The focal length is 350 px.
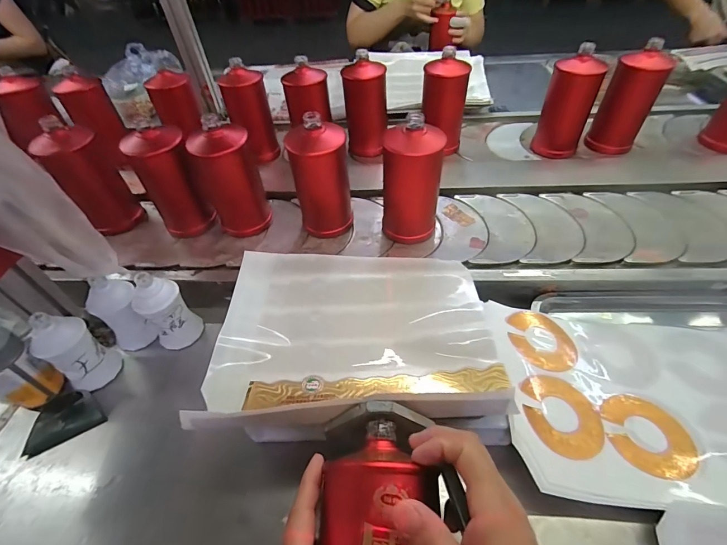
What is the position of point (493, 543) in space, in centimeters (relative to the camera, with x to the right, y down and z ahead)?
(7.3, 15.3, 19.9)

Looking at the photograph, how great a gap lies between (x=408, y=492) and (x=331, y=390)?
15.3 cm

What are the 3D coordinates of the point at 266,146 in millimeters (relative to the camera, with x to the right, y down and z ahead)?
(-210, -274, 768)

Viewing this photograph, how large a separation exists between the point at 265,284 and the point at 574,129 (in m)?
0.660

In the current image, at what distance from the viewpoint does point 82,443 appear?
41.2cm

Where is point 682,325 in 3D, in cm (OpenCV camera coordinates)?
(43.5, 7.2, 48.2)

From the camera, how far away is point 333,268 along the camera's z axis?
19.87 inches

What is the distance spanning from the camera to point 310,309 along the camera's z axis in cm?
45.7

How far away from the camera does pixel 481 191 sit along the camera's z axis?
2.135ft

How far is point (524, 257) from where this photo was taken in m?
0.543

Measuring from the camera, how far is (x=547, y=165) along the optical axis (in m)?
0.710

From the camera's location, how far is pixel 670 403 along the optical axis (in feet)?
1.309

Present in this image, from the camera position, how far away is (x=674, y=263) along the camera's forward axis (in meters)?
0.524

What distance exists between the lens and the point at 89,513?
363mm

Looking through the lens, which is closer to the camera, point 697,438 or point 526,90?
point 697,438

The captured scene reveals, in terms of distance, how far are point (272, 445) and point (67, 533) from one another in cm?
20.9

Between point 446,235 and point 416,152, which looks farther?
point 446,235

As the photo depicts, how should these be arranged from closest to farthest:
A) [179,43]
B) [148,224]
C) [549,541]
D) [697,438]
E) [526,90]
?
[549,541] → [697,438] → [148,224] → [179,43] → [526,90]

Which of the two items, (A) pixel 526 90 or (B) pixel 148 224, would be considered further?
(A) pixel 526 90

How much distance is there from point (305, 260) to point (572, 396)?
0.375 m

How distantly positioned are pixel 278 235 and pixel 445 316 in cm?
33.0

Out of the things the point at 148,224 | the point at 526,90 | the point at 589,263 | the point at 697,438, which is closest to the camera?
the point at 697,438

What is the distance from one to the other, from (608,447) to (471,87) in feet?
2.735
